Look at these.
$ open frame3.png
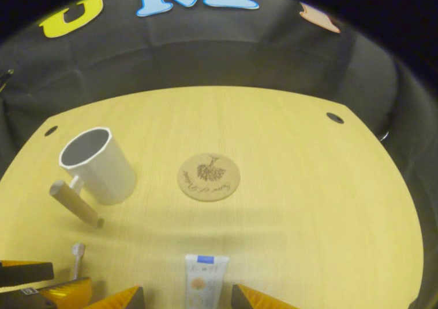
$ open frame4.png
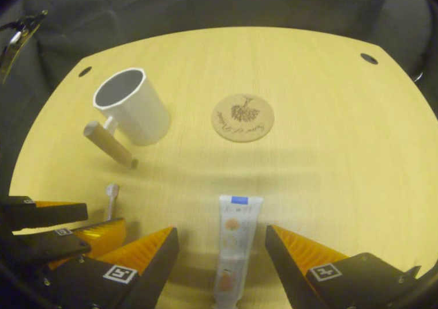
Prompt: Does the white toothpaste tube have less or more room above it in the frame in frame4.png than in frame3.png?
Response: less

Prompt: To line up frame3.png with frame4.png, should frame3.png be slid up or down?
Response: up

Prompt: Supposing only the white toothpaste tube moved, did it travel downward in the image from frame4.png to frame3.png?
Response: yes

